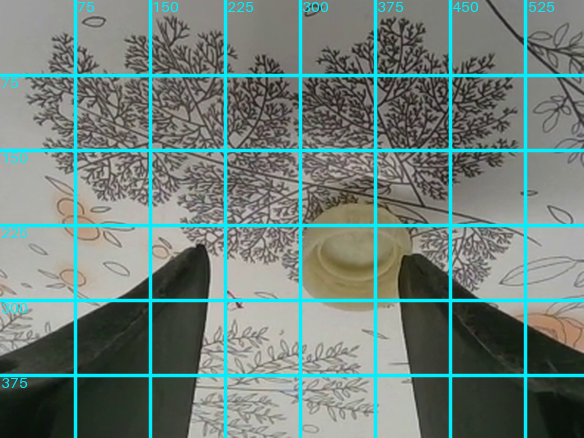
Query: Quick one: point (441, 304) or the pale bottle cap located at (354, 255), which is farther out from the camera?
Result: the pale bottle cap located at (354, 255)
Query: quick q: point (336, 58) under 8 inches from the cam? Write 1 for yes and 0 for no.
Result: 1
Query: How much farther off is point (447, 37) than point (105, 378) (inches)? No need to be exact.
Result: 2 inches
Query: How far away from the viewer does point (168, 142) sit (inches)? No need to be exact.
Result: 6 inches
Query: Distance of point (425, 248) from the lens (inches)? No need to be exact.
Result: 6 inches
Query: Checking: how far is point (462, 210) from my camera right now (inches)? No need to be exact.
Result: 6 inches
